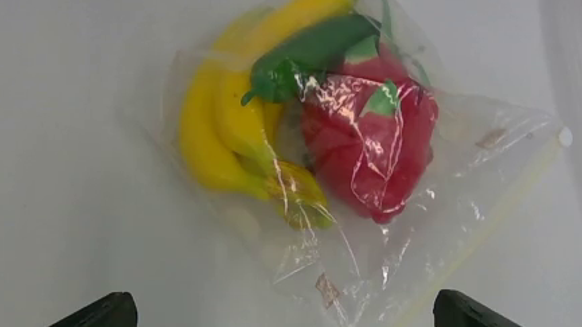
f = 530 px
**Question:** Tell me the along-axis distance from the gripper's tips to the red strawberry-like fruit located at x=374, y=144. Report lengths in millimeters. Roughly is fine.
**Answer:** 183

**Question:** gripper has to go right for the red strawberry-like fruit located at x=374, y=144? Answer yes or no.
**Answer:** Yes.

